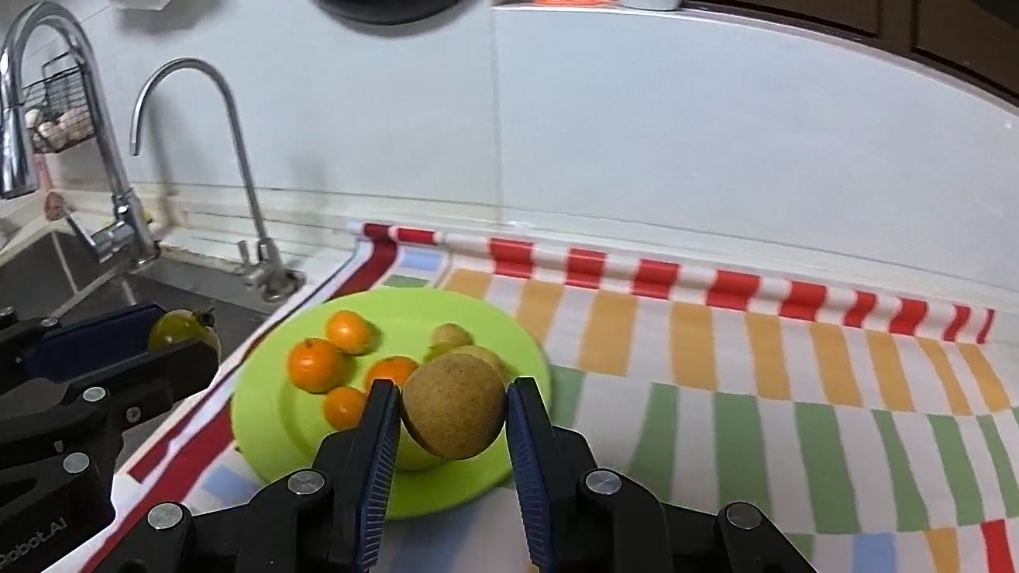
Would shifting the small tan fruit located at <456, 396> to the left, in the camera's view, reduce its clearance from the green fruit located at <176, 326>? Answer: yes
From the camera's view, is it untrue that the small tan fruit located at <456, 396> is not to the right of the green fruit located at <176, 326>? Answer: yes
